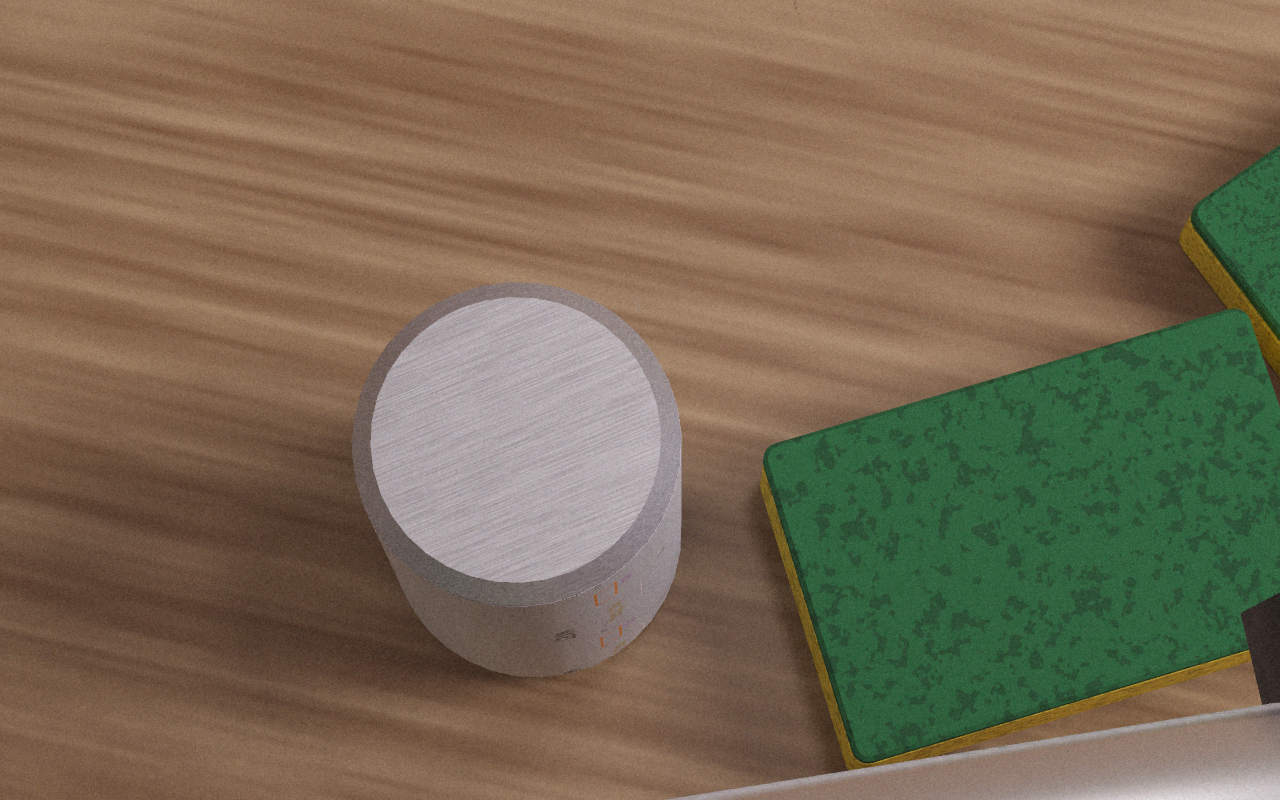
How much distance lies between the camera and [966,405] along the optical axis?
87.6 centimetres

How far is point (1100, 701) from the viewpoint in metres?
0.886

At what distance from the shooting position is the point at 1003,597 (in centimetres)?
86.8

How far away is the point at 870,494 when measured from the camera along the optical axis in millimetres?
873

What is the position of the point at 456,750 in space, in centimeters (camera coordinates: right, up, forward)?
(-4.2, -8.0, 90.0)

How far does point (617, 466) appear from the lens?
78.8 centimetres

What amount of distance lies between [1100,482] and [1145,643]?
1.45 inches

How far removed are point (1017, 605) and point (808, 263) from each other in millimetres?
103

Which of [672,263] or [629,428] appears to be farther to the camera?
[672,263]

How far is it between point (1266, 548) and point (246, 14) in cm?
26.9

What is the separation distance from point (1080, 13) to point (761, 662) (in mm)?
171

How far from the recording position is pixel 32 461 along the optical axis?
91.4 centimetres

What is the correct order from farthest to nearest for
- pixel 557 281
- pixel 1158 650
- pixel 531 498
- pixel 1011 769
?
pixel 557 281, pixel 1158 650, pixel 531 498, pixel 1011 769

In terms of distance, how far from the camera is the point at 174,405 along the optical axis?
91.6 cm

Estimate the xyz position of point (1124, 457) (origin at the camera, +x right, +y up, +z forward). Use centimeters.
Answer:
(10.7, -1.3, 87.4)

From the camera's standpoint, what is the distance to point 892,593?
2.848 ft

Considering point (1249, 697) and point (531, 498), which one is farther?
point (1249, 697)
